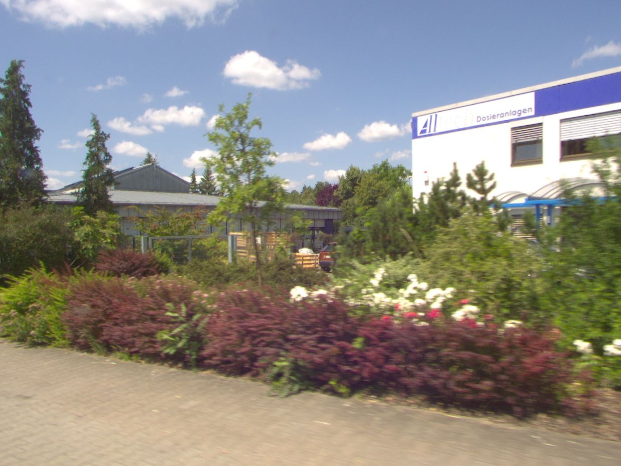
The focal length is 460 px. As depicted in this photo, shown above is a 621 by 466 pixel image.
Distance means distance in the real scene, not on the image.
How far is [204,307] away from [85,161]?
1744cm

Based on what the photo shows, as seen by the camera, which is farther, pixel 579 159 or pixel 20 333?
pixel 579 159

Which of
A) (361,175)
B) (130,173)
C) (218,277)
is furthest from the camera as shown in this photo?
(361,175)

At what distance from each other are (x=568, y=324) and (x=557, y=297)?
1.17 ft

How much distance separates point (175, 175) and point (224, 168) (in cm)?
3027

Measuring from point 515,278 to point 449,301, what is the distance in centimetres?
91

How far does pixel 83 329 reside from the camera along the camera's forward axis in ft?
20.1

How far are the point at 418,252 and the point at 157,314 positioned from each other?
436 cm

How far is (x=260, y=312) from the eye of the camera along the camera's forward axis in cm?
505

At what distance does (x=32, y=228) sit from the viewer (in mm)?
15217

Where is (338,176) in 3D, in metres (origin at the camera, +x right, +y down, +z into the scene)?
(2.79, -5.31, 45.72)

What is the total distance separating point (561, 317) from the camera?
19.7 feet

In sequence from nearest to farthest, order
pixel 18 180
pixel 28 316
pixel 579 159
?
pixel 28 316, pixel 579 159, pixel 18 180

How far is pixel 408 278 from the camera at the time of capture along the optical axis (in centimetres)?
689

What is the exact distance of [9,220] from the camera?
1682cm

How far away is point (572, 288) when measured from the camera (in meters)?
5.95

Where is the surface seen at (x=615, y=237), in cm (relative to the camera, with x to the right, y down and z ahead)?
(367, 6, 552)

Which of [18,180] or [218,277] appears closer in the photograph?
[218,277]

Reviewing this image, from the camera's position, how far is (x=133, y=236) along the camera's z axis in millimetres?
20316

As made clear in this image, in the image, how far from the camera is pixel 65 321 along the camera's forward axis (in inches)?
248

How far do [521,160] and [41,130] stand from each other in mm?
18468

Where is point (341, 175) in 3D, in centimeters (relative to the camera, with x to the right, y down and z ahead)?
(310, -542, 4551)

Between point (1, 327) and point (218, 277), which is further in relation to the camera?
point (218, 277)
